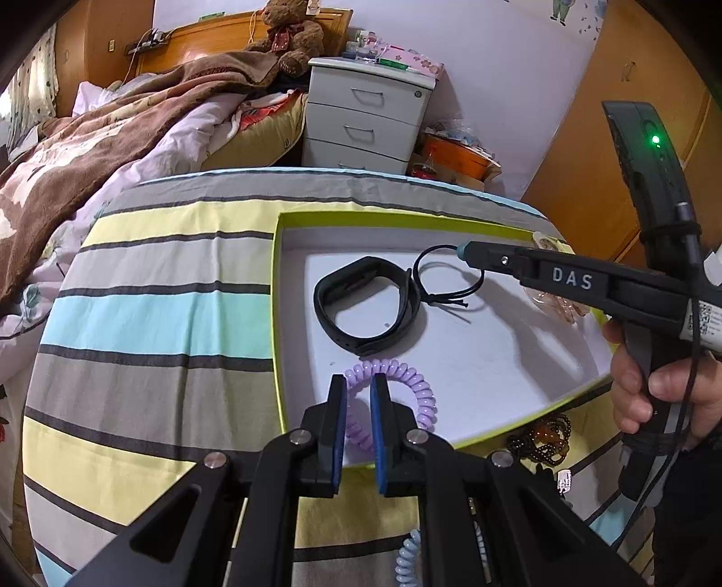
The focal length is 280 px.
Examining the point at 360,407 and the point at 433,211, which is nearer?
the point at 360,407

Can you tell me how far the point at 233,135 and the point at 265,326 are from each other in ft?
2.215

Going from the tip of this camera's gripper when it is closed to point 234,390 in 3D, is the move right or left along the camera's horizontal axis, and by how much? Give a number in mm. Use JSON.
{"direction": "left", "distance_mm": 64}

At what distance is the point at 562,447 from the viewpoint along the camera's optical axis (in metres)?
0.136

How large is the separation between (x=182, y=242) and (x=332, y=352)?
0.147 metres

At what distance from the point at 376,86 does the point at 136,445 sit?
953 mm

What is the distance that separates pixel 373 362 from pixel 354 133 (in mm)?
903

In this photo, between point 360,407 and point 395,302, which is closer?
point 360,407

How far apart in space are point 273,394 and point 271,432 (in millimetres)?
20

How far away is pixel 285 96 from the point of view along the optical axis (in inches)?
28.11

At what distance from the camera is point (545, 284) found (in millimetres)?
92

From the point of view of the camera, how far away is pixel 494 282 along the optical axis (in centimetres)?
21.4

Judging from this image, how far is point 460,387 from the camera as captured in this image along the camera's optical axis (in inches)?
6.06

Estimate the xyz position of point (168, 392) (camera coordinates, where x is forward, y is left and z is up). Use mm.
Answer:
(121, 102, -44)

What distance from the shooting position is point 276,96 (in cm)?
70.4

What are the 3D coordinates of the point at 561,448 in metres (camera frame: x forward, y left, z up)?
(0.135, -0.142, -0.095)

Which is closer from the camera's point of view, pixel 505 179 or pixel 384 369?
pixel 384 369

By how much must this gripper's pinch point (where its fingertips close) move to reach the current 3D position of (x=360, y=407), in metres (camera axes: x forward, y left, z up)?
(0.005, -0.002, -0.014)

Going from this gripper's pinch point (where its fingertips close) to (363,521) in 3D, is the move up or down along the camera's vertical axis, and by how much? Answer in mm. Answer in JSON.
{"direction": "down", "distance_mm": 67}

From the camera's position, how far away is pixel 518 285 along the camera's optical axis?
22.1 cm

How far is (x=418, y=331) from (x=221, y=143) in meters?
0.672

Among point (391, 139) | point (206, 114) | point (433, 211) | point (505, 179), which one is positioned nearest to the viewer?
point (433, 211)

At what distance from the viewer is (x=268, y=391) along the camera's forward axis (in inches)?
5.32

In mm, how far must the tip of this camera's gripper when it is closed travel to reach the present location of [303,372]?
30

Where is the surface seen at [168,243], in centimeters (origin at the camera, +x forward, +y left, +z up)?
(17.7, 14.9, 5.3)

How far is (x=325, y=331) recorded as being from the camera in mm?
155

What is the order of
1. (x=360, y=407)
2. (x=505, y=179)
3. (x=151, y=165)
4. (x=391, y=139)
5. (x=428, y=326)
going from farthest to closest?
(x=505, y=179) > (x=391, y=139) > (x=151, y=165) > (x=428, y=326) > (x=360, y=407)
